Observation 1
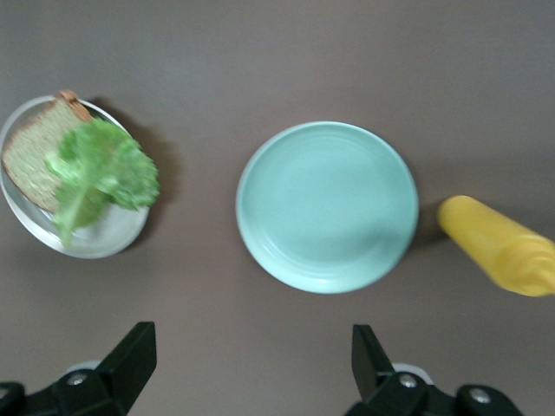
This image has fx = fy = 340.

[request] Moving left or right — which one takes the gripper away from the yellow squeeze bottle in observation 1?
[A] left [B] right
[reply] [A] left
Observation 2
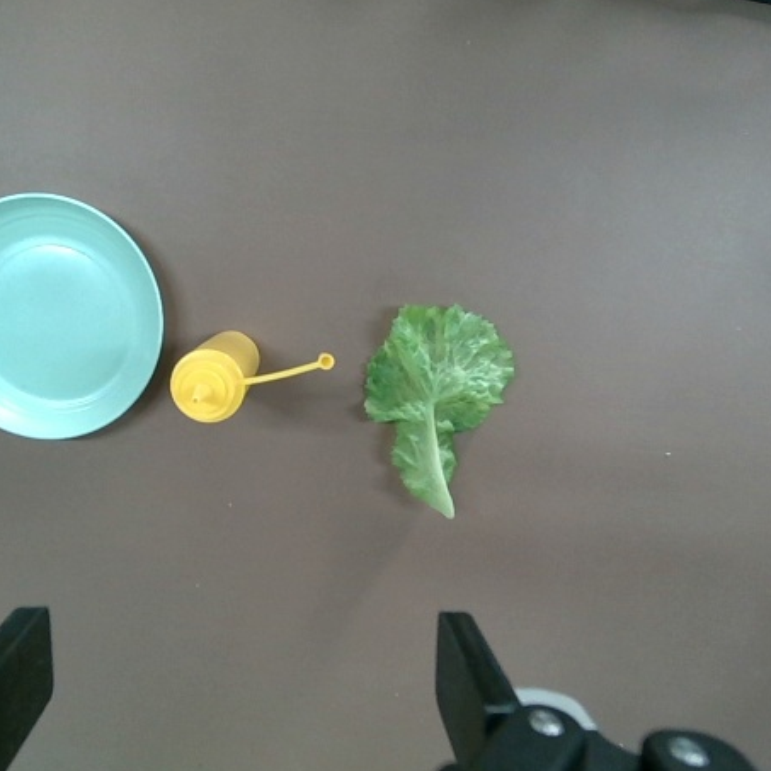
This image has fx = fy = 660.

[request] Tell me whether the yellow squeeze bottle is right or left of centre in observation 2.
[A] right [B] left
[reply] [B] left
